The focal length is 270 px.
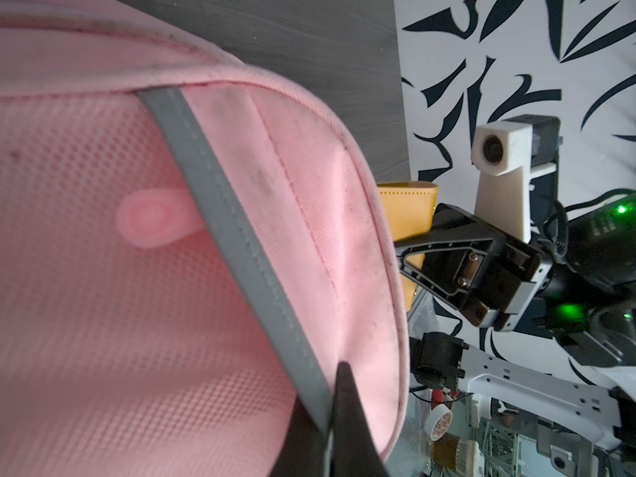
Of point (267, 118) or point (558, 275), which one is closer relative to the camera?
point (267, 118)

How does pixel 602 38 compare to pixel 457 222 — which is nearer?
pixel 457 222

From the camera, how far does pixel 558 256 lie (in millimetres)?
205

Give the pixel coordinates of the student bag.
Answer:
(99,268)

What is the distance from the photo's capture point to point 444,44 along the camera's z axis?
1.927 feet

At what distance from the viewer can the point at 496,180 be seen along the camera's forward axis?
0.19m

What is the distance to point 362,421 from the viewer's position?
0.07 m

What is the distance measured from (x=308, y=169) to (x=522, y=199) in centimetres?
16.9

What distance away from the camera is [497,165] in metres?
0.18

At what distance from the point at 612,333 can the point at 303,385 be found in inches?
11.45

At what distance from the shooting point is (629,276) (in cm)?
18.8

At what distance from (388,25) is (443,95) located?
19.7cm

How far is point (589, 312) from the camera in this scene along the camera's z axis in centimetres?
22.4

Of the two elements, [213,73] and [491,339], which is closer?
[213,73]

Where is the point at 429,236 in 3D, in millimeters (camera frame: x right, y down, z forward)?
(82, -2, 194)

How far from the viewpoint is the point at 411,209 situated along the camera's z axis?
0.612ft

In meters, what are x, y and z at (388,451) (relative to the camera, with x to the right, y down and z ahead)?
(0.030, 0.084, 0.115)

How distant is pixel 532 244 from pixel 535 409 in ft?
1.14
